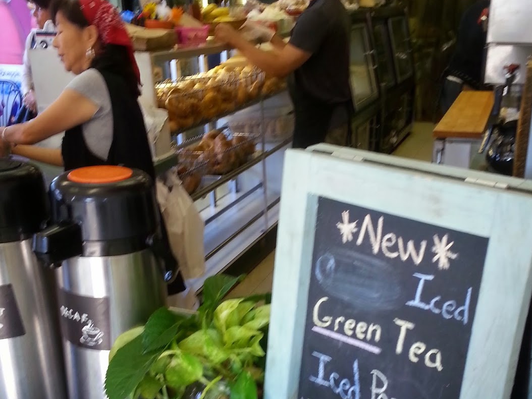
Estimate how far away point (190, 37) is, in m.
3.244
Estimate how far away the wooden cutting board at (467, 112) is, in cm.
352.3
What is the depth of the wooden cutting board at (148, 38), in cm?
291.2
